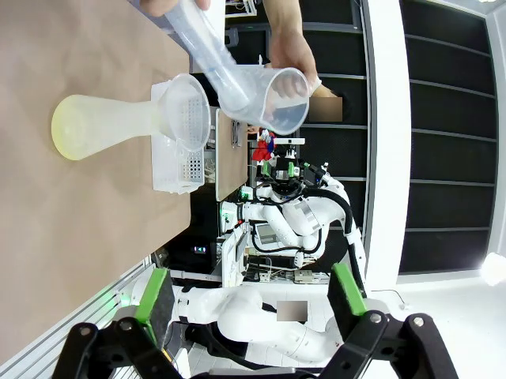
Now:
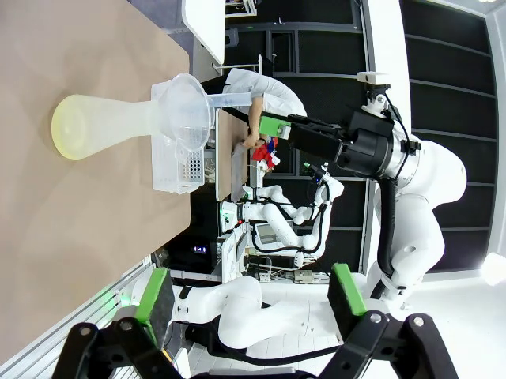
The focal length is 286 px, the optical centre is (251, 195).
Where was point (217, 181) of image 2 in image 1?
[217, 181]
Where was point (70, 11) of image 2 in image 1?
[70, 11]
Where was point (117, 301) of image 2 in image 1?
[117, 301]
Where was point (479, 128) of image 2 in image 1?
[479, 128]
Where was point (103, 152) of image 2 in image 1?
[104, 152]
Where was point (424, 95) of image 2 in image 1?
[424, 96]
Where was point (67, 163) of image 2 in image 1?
[67, 163]
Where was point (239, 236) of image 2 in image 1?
[239, 236]
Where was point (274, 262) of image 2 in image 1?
[274, 262]
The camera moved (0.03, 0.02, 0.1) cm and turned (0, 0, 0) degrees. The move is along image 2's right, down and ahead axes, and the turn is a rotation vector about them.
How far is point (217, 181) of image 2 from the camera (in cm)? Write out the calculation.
Match in image 1: (217, 181)
Lens distortion: small
With the camera's turn undone = (217, 181) rotated by (0, 0, 0) degrees = (217, 181)
Disparity in x = 217 - 217 = 0 px, too small to triangulate
Estimated depth ≈ 184.3 cm
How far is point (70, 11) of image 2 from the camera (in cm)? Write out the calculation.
Match in image 1: (70, 11)
Lens distortion: too large to triangulate
Estimated depth ≈ 32.4 cm
